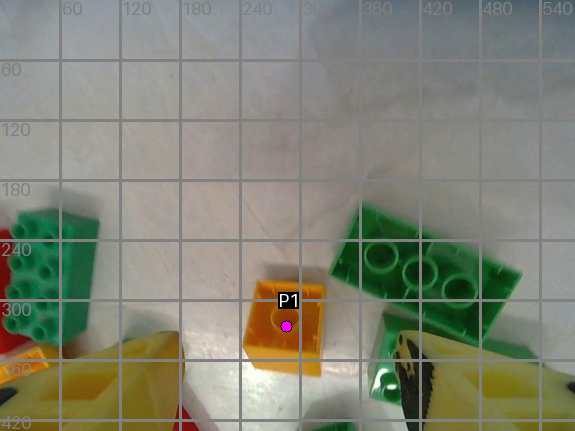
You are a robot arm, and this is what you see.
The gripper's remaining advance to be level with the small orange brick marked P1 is 1.8 in.
